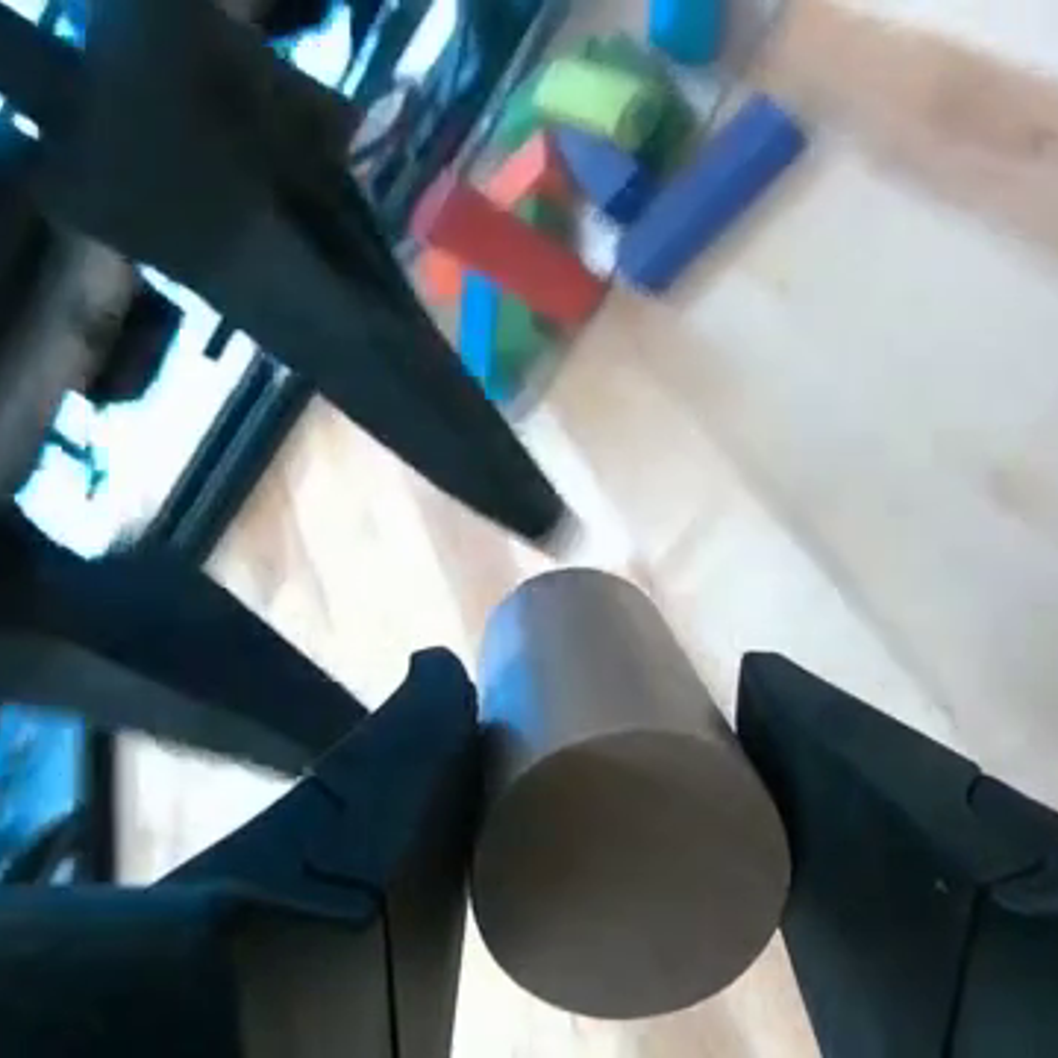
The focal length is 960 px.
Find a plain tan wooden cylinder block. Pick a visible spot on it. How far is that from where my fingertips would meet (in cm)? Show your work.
Where the fingertips would meet: pixel (605, 705), depth ≈ 11.0 cm
Plain tan wooden cylinder block: pixel (612, 794), depth ≈ 8.5 cm
Forward = object depth - fingertip depth = 8.5 - 11.0 = -2.5 cm
Right of the fingertips ≈ -0.2 cm
Down from the fingertips ≈ 0.4 cm
Distance = √(forward² + right² + down²) = √((-2.5)² + (-0.2)² + 0.4²) = 2.5 cm
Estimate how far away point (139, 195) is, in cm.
11.5
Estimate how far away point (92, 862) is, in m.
0.576
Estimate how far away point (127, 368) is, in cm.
16.3
